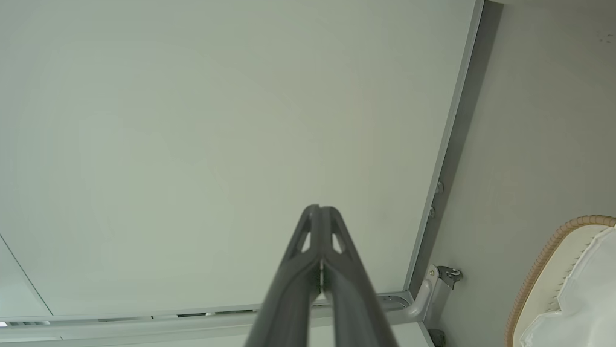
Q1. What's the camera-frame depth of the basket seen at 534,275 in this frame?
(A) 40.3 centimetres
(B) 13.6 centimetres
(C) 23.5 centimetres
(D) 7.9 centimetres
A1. A

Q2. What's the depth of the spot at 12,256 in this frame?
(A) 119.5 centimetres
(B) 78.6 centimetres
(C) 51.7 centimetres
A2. B

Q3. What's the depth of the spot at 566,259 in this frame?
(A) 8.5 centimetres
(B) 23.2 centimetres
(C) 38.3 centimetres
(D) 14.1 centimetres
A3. C

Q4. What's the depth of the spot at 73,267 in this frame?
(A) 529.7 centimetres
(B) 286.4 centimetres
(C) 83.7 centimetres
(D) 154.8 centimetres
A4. C

